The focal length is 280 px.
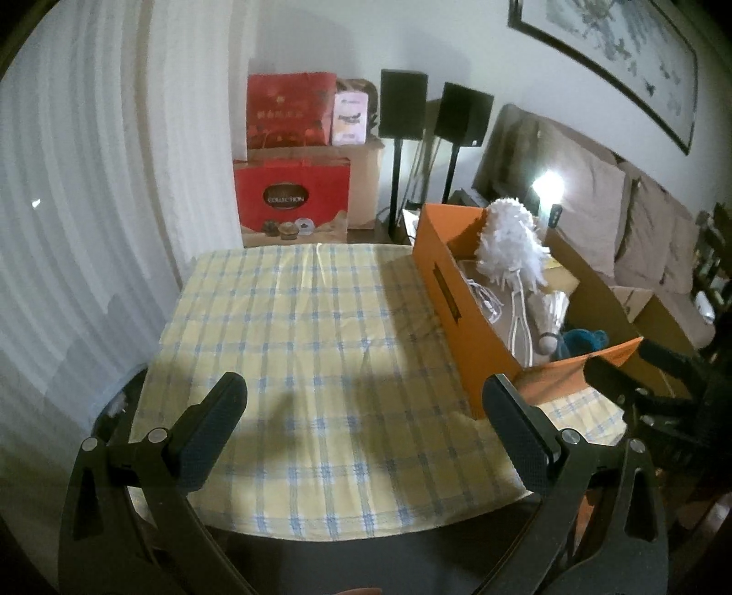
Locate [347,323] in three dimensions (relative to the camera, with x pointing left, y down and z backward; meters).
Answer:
(0.020, 0.034, -0.342)

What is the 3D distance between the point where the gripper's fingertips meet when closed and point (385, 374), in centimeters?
17.1

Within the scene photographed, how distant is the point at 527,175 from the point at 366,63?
75.2 centimetres

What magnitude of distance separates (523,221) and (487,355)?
0.251m

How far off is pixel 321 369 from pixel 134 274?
1.238 ft

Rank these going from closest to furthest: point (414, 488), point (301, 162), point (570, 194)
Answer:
point (414, 488), point (301, 162), point (570, 194)

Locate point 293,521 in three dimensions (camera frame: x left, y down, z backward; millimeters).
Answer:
(57, 184, -170)

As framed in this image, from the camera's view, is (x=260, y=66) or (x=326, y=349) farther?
(x=260, y=66)

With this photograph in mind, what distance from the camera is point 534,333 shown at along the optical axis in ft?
1.099

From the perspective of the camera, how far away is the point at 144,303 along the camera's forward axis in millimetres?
414

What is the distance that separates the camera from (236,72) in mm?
482

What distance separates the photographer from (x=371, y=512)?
0.182m

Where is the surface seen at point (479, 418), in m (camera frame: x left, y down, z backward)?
(-0.119, 0.126, -0.252)

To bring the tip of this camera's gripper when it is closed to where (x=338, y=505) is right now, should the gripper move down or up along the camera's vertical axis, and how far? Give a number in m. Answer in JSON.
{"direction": "down", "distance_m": 0.139}

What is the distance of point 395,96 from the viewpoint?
0.670 metres

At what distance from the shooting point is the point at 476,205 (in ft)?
3.269

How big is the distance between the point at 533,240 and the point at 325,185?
19.93 inches

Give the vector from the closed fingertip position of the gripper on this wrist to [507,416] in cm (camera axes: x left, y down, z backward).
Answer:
(-4.9, 0.7, 5.0)

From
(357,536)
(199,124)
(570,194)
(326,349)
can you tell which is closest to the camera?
(357,536)

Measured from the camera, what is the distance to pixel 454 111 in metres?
0.794

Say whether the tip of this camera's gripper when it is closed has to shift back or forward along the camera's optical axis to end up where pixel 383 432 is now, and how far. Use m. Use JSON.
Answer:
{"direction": "forward", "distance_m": 0.111}

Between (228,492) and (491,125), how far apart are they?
1.372 m

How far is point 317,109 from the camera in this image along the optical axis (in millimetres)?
602

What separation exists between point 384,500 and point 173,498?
20.6 cm

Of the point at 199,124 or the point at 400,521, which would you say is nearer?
the point at 400,521

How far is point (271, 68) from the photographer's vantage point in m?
0.721

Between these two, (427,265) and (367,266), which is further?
(367,266)
